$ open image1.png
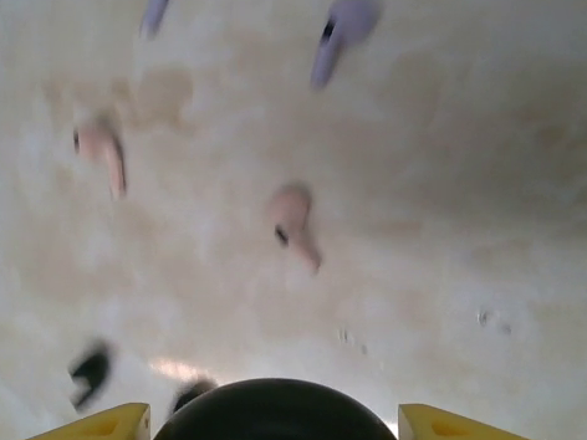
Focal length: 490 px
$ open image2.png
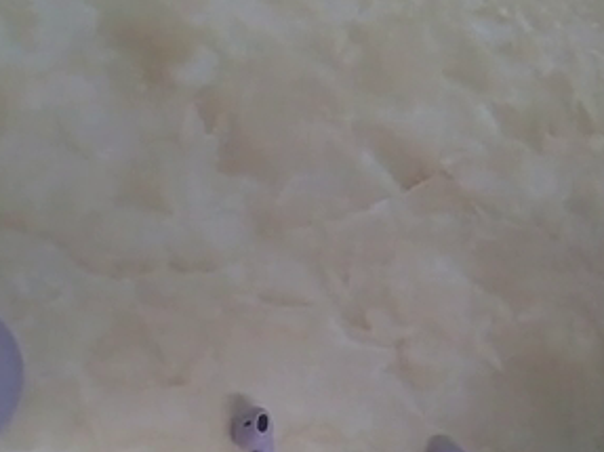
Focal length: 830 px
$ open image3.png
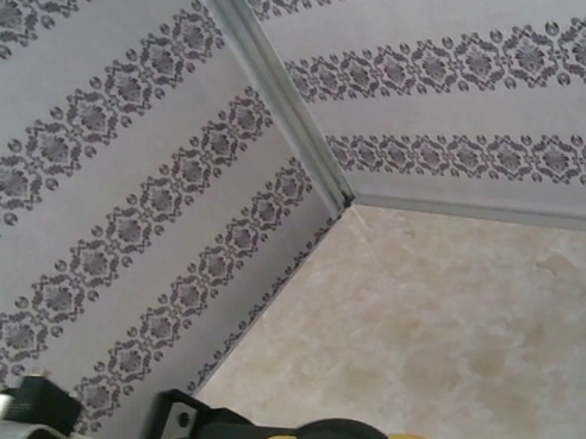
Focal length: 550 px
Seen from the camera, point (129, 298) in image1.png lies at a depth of 21.5 centimetres.
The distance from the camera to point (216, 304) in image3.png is 83.4 centimetres.
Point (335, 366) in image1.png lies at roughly 19.3 centimetres from the camera.
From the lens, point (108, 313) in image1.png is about 21.9 centimetres away.
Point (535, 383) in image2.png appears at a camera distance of 36.9 centimetres.
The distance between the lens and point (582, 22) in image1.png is 16.7 centimetres.
